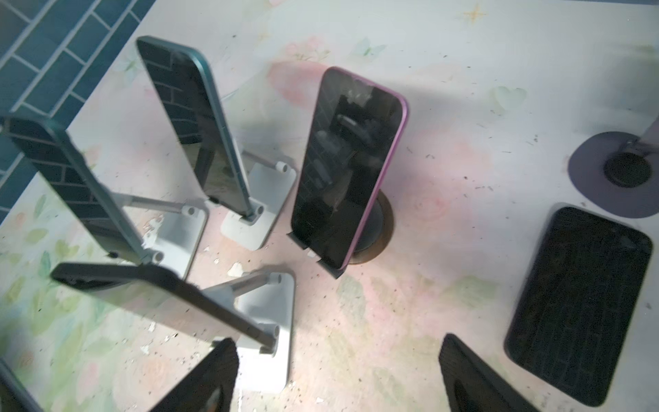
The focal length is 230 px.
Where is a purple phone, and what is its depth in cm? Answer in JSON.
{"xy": [360, 115], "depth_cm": 16.2}
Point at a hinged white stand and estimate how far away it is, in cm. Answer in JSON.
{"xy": [271, 181], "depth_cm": 30.9}
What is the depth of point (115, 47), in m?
0.532
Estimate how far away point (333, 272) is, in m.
0.218
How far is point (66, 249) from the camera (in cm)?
36.6
